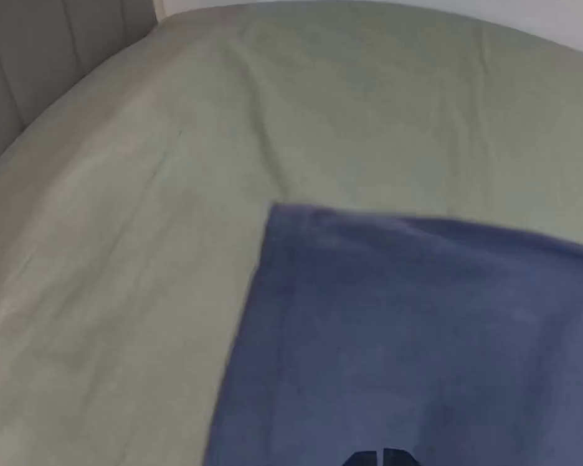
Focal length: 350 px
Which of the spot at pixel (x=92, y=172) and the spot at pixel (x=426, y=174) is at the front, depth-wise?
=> The closer one is the spot at pixel (x=426, y=174).
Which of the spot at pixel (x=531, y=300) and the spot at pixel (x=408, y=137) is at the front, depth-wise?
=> The closer one is the spot at pixel (x=531, y=300).
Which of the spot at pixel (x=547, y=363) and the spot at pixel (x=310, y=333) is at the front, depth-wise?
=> The closer one is the spot at pixel (x=547, y=363).
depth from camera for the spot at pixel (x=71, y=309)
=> Around 20.0 cm.
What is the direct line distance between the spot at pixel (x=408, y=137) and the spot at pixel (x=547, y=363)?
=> About 21.5 cm.
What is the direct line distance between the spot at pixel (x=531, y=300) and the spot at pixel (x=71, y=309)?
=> approx 26.7 cm
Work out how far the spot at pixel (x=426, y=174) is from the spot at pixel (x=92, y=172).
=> Estimated: 28.6 cm.
